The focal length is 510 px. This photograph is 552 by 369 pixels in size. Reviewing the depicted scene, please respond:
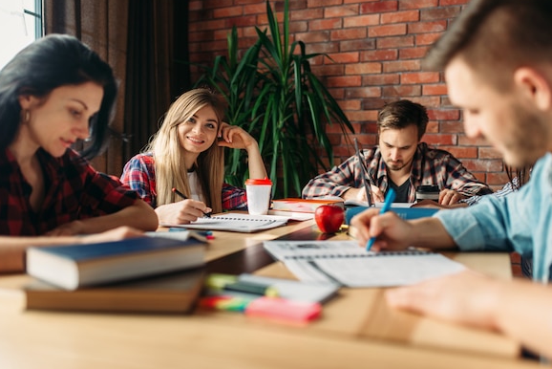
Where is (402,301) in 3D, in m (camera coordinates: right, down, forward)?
(0.15, 0.14, 0.61)

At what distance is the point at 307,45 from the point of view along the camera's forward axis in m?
3.64

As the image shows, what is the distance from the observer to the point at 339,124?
3515mm

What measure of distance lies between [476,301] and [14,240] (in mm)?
656

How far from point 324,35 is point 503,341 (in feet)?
10.8

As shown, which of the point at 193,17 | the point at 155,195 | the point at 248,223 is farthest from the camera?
the point at 193,17

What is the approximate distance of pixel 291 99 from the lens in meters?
3.34

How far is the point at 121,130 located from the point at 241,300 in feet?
9.09

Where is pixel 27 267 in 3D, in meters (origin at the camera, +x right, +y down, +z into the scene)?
(-0.37, 0.12, 0.75)

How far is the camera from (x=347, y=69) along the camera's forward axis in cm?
353

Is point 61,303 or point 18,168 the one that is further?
point 18,168

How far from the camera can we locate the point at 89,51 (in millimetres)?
1182

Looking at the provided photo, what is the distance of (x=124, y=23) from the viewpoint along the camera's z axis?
3.23m

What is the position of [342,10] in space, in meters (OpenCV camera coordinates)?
(0.45, -1.19, 3.52)

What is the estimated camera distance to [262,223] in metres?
1.46

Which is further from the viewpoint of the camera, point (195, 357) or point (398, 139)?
point (398, 139)

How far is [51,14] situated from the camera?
8.81 ft

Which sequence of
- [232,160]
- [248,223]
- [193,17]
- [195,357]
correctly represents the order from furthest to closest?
1. [193,17]
2. [232,160]
3. [248,223]
4. [195,357]

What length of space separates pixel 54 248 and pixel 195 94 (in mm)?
1581

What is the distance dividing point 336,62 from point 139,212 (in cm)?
252

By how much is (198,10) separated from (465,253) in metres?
3.37

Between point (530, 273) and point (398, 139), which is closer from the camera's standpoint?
point (530, 273)

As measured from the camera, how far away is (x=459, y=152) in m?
3.32
